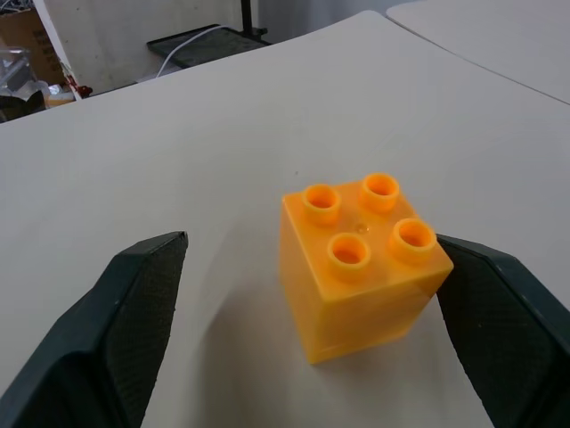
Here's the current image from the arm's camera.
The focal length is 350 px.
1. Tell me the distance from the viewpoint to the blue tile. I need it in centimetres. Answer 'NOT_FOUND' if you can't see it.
NOT_FOUND
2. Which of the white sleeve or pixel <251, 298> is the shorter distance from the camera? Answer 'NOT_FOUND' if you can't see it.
NOT_FOUND
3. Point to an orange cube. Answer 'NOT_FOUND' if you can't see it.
<361, 263>
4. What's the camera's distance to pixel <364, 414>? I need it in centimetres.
8.7 cm
